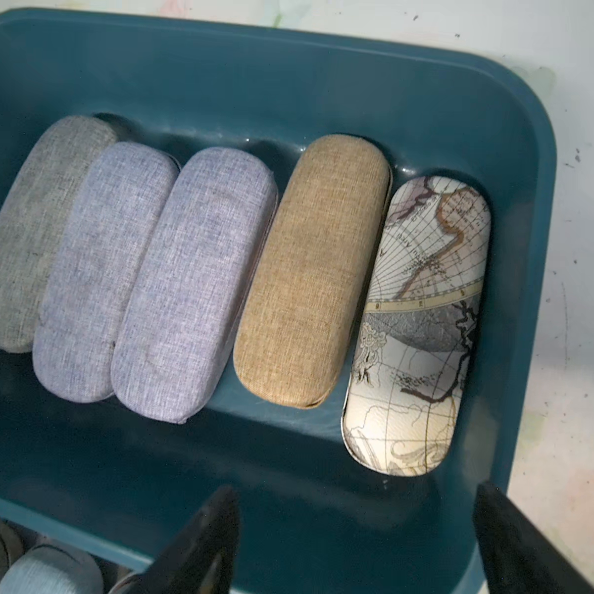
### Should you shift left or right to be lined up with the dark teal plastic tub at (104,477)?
Left.

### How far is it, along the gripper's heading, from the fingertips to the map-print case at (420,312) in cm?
About 9.7 cm.

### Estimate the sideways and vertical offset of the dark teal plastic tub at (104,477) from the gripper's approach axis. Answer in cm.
The sideways and vertical offset from the gripper's axis to the dark teal plastic tub at (104,477) is 13.5 cm to the left and 7.6 cm down.

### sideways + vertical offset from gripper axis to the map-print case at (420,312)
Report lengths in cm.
Adjust 4.0 cm to the right and 0.3 cm up.

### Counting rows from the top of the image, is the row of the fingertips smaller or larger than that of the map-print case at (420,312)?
The row number is larger for the fingertips.

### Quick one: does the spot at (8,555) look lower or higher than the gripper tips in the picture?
In the picture, the spot at (8,555) appears lower than the gripper tips.

